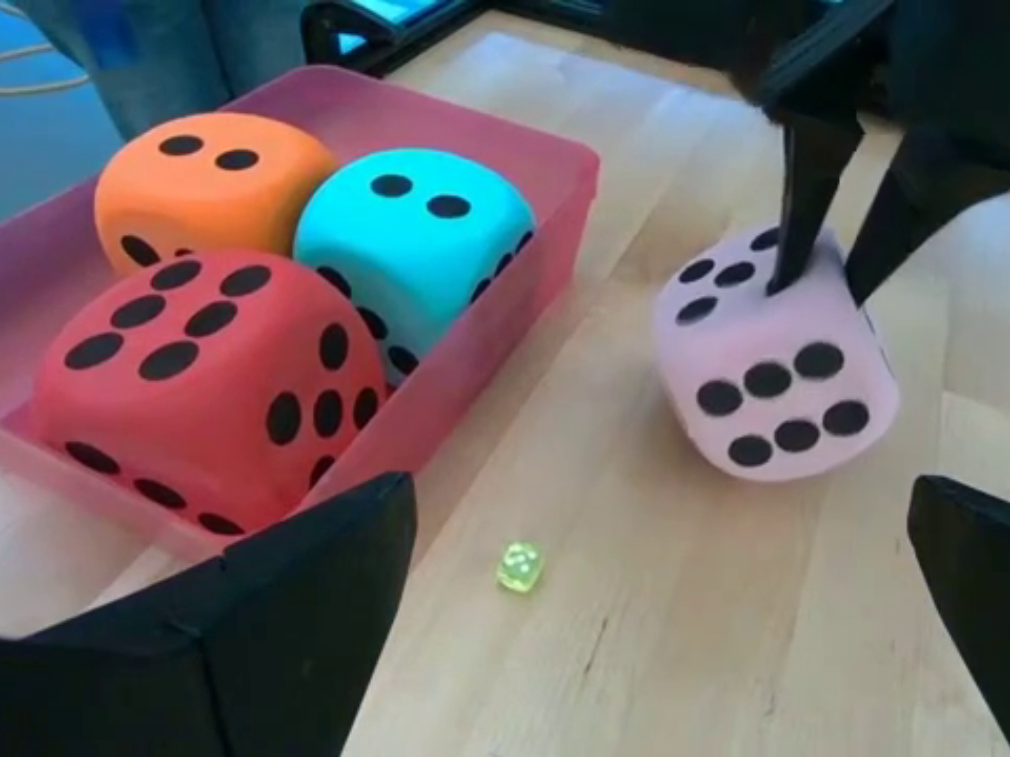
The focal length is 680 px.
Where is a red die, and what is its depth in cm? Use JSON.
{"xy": [211, 387], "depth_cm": 18.9}
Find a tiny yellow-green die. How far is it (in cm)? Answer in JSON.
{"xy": [518, 566], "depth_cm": 26.2}
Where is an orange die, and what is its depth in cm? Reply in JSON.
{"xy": [205, 188], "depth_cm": 26.1}
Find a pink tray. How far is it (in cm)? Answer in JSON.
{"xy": [9, 284], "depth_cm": 28.4}
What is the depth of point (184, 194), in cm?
25.8
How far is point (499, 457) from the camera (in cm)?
29.8
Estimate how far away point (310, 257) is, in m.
0.264
